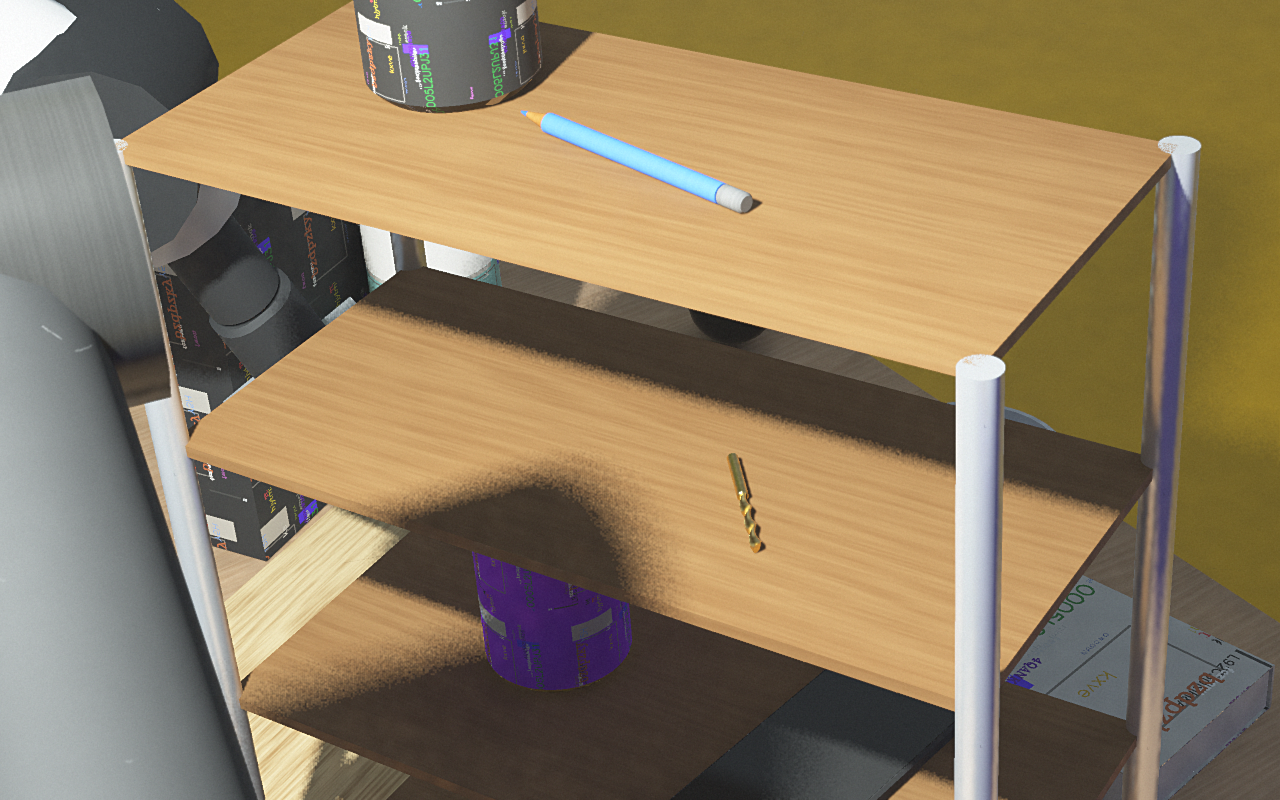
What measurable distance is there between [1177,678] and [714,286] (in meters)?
0.57

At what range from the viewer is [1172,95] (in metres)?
3.71

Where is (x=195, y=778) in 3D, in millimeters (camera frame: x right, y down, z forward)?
(-104, 89, 543)

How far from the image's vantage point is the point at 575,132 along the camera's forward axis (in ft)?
3.16

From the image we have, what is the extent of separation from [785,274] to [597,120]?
0.16 metres

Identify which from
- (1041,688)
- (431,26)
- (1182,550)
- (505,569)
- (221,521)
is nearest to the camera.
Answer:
(431,26)

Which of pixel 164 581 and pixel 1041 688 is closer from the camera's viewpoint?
pixel 164 581

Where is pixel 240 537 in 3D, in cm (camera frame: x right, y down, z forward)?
(-26.4, 9.1, 153.1)

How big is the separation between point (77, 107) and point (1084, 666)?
0.83 meters

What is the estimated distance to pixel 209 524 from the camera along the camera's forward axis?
1.54m

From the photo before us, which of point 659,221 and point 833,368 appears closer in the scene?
point 659,221

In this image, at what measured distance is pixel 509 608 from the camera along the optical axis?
1120 mm

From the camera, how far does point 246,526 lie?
1.52 m

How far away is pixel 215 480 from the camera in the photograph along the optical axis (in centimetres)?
151.3

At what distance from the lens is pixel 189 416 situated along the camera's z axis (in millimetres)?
1492

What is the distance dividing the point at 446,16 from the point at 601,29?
315.0 cm

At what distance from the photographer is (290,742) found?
137.3 cm
